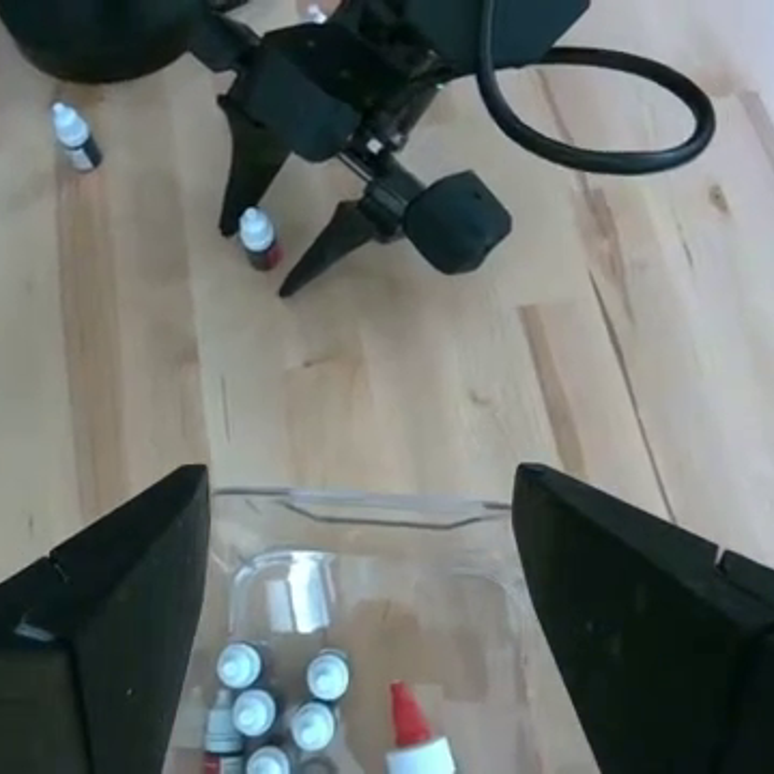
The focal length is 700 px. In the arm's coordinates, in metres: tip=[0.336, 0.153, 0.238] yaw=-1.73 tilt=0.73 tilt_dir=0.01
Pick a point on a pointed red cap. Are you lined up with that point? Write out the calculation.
Pointed red cap: at (407, 717)
Spot straight below the gripper: (410, 595)
Gap right in the picture ≈ -0.003 m
Gap up in the picture ≈ -0.051 m
Picture right, in the arm's axes = (cos(yaw), sin(yaw)) = (cos(-1.73), sin(-1.73)) = (-0.159, -0.987)
Picture up, in the arm's axes = (-sin(yaw), cos(yaw)) = (0.987, -0.159)
Move = gap right × picture right + gap up × picture up = -0.003 × (-0.159, -0.987) + (-0.051) × (0.987, -0.159) = (-0.050, 0.011) m
Target = tip + move = (0.336, 0.153) + (-0.050, 0.011) = (0.286, 0.164) m
Distance to move = √((-0.050)² + 0.011²) = 0.051 m
Lined up (within 0.02 m)? 0.051 ≥ 0.02, so no
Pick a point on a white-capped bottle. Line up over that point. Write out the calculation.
White-capped bottle: at (72, 127)
Spot straight below the gripper: (410, 595)
Gap right in the picture ≈ -0.181 m
Gap up in the picture ≈ 0.258 m
Picture right, in the arm's axes = (cos(yaw), sin(yaw)) = (cos(-1.73), sin(-1.73)) = (-0.159, -0.987)
Picture up, in the arm's axes = (-sin(yaw), cos(yaw)) = (0.987, -0.159)
Move = gap right × picture right + gap up × picture up = -0.181 × (-0.159, -0.987) + 0.258 × (0.987, -0.159) = (0.283, 0.138) m
Target = tip + move = (0.336, 0.153) + (0.283, 0.138) = (0.619, 0.291) m
Distance to move = √(0.283² + 0.138²) = 0.315 m
Lined up before the move (within 0.02 m)? 0.315 ≥ 0.02, so no
